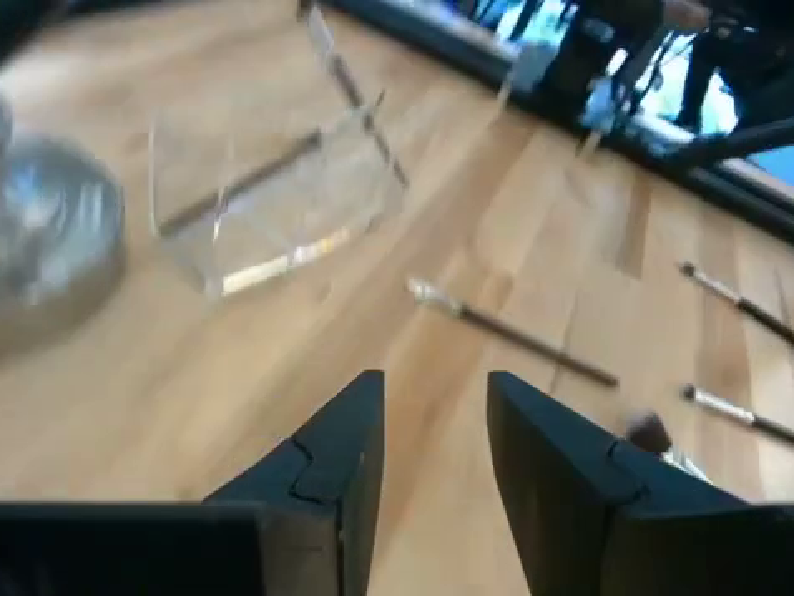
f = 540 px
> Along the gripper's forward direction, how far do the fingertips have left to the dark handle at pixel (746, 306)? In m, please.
0.313
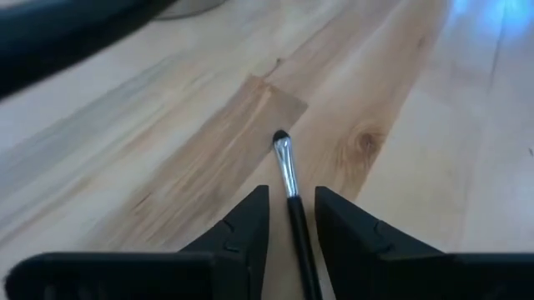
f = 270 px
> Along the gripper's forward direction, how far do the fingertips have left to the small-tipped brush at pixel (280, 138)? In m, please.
0.029
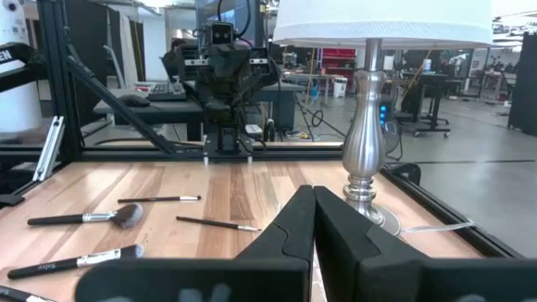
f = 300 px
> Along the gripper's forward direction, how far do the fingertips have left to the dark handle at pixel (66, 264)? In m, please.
0.184
